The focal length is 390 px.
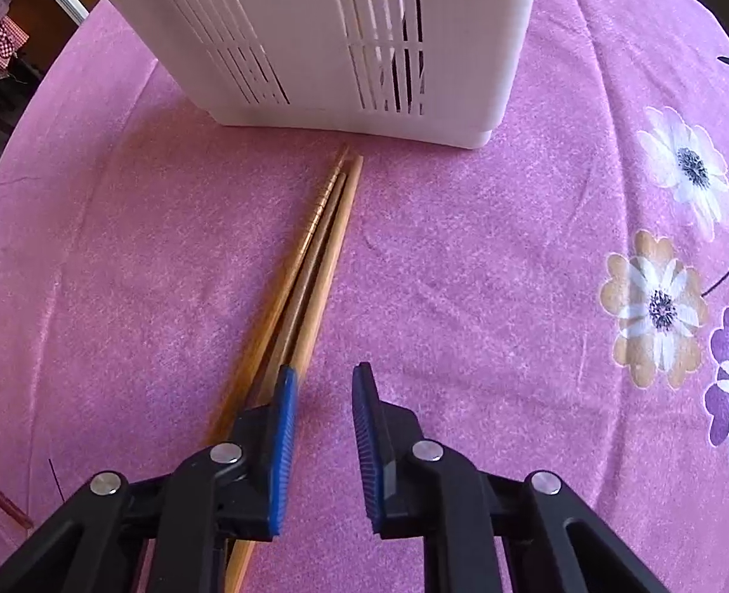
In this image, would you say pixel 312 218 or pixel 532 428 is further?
pixel 312 218

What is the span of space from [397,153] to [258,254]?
0.071m

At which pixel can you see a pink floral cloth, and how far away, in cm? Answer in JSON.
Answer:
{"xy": [544, 259], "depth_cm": 14.0}

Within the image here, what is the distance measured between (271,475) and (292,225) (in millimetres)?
103

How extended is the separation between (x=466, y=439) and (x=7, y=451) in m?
0.250

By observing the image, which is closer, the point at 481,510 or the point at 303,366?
the point at 481,510

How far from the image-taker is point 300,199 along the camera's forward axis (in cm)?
15.6

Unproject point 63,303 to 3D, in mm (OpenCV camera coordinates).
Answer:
(-156, 5, 160)

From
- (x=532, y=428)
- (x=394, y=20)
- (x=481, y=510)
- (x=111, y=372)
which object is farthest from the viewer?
(x=111, y=372)

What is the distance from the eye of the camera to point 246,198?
15.9cm

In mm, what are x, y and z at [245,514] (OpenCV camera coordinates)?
(-22, 43, 65)

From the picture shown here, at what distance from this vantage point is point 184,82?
0.438ft

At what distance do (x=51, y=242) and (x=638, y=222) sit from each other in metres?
0.302

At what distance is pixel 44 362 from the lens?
154mm

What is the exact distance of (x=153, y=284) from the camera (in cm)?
15.5

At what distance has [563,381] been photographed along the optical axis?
12.9cm

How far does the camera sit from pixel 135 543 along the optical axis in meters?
0.059

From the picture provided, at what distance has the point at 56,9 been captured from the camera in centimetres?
60.7
